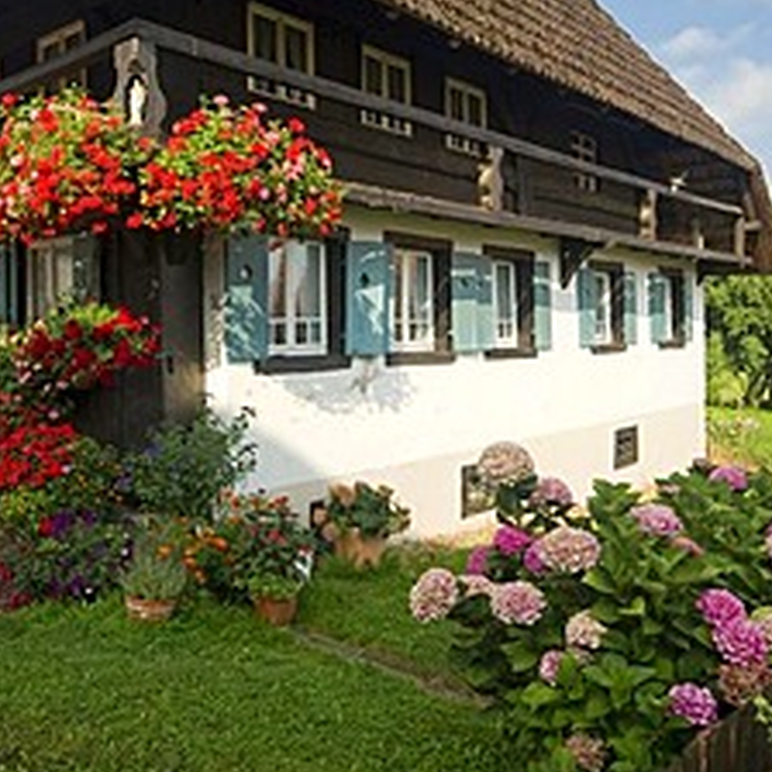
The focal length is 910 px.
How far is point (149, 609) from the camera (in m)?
5.770
